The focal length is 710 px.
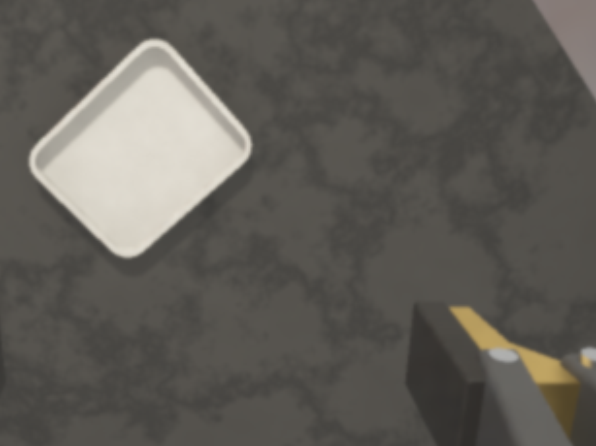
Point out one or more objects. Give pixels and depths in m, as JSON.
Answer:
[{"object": "tray", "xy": [140, 150], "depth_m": 0.414}]

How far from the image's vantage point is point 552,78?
0.448 m

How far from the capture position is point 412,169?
1.480ft

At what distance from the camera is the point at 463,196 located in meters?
0.463

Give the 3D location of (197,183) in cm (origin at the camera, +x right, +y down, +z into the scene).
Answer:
(-6.1, -2.4, 42.6)

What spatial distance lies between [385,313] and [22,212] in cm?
24.2

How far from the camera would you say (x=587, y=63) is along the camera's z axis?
124.2cm

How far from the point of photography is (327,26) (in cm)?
41.4

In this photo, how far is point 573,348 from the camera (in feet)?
1.681

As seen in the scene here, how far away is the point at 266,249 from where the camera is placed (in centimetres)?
45.1

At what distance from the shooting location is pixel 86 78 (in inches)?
15.68

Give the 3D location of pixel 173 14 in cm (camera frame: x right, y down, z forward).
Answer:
(-7.0, -11.7, 39.7)
